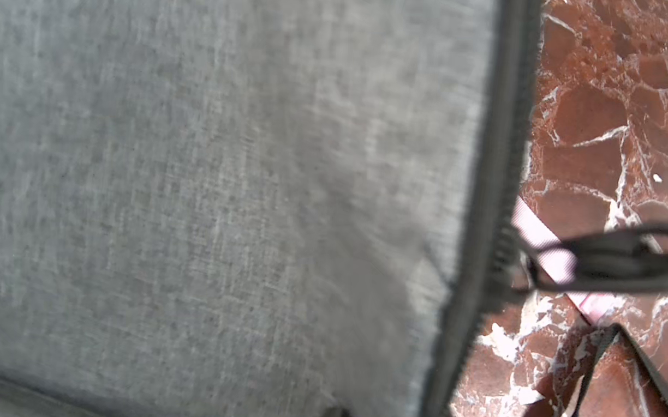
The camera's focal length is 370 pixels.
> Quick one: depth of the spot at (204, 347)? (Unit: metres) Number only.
0.105
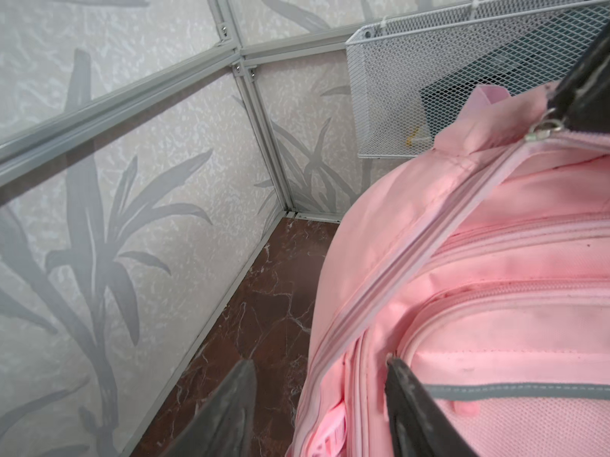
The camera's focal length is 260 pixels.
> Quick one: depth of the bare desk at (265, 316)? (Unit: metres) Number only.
0.522
